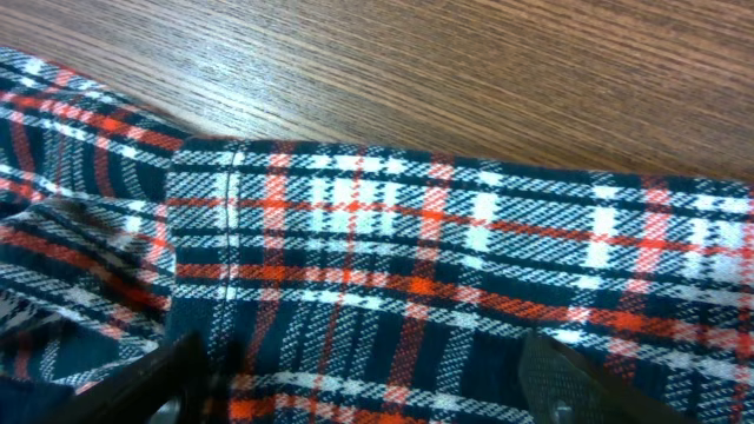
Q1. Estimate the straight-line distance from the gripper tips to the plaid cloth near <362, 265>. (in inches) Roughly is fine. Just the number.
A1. 1

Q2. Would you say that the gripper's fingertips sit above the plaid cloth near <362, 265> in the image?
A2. no

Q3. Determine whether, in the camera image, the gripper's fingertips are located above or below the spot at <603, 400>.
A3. above

